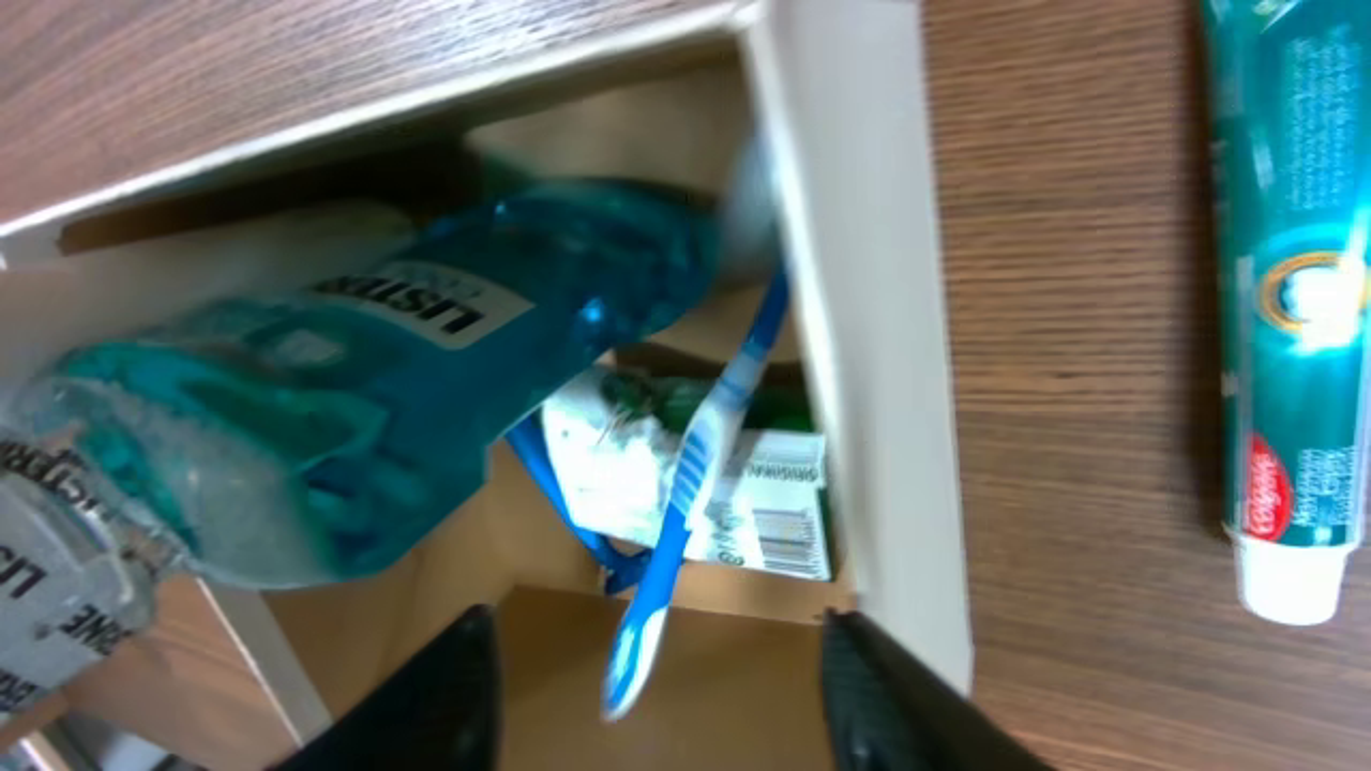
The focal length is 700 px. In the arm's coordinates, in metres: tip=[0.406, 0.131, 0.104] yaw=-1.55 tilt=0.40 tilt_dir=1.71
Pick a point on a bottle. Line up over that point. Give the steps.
Bottle: pixel (245, 446)
Where the gripper would land: (846, 334)
Error right in the image ≈ -0.053 m
Error up in the image ≈ 0.026 m, ignoring height (the point only appears below the landing spot because of the viewpoint)
Image right, in the arm's axes = (cos(yaw), sin(yaw)) = (cos(-1.55), sin(-1.55)) = (0.021, -1.000)
Image up, in the arm's axes = (-sin(yaw), cos(yaw)) = (1.000, 0.021)
Move = error right · image right + error up · image up = -0.053 · (0.021, -1.000) + 0.026 · (1.000, 0.021) = (0.025, 0.054) m
New position = tip + move = (0.406, 0.131) + (0.025, 0.054) = (0.431, 0.185) m
Length of the move = √(0.025² + 0.054²) = 0.060 m
Lined up before the move (within 0.02 m)? 0.060 ≥ 0.02, so no
